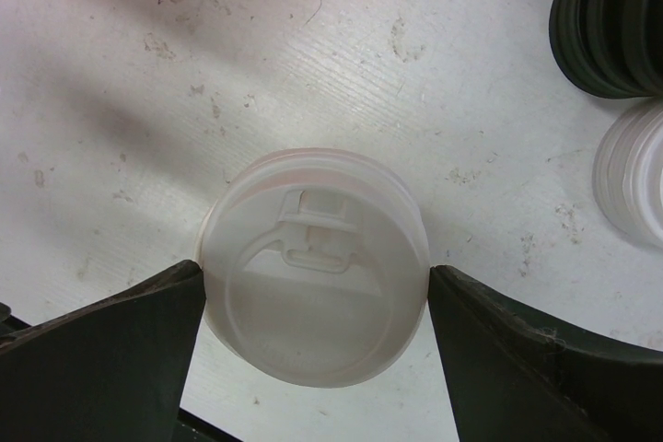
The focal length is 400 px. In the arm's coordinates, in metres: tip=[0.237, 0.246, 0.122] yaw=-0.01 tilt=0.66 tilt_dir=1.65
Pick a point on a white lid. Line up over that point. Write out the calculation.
White lid: at (313, 253)
Where the gripper would land: (314, 269)
Offset right in the image ≈ 0.001 m
Offset up in the image ≈ 0.012 m
Image right, in the arm's axes = (cos(yaw), sin(yaw)) = (cos(-0.01), sin(-0.01)) = (1.000, -0.010)
Image up, in the arm's axes = (-sin(yaw), cos(yaw)) = (0.010, 1.000)
Move = offset right × image right + offset up × image up = 0.001 × (1.000, -0.010) + 0.012 × (0.010, 1.000) = (0.001, 0.012) m
New position = tip + move = (0.237, 0.246) + (0.001, 0.012) = (0.238, 0.258) m
Length of the move = √(0.001² + 0.012²) = 0.012 m
Already lined up (within 0.02 m)? 0.012 < 0.02, so yes
